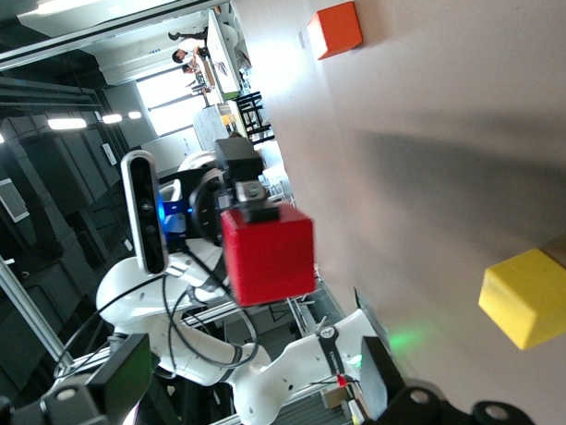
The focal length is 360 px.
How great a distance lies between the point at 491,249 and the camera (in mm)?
341

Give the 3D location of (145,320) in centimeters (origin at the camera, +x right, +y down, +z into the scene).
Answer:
(-30.3, 23.7, 78.3)

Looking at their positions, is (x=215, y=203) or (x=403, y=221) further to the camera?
(x=403, y=221)

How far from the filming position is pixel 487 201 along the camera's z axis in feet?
1.06

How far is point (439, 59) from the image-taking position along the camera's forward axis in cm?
31.8

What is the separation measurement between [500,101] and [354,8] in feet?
0.79

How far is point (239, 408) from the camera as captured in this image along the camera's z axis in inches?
32.47

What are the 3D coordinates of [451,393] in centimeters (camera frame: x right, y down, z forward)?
(26.9, 28.8, 56.3)

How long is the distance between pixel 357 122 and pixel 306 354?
1.942 feet

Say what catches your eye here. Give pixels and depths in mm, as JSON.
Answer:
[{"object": "red block", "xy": [267, 253], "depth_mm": 261}]

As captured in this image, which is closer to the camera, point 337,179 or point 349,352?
point 337,179

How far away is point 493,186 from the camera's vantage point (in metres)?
0.31

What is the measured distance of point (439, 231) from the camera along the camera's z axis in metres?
0.43

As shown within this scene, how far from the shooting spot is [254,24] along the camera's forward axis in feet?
3.30

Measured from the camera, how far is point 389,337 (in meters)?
0.81

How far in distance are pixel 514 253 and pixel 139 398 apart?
12.42 inches

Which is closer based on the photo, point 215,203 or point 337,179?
point 215,203

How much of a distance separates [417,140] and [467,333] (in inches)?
9.84
